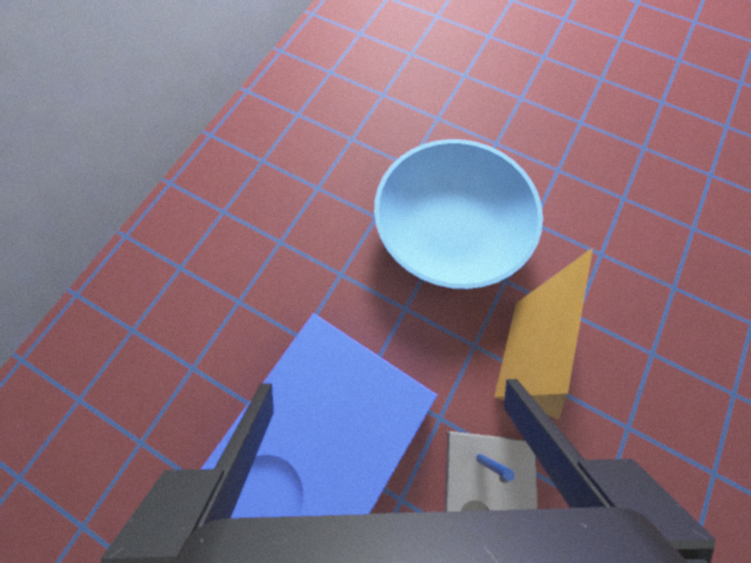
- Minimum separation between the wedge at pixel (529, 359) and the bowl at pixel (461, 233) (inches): 0.6 inches
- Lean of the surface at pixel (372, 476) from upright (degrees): 90°
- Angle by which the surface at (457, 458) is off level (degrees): 0°
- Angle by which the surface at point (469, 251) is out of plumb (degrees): 89°
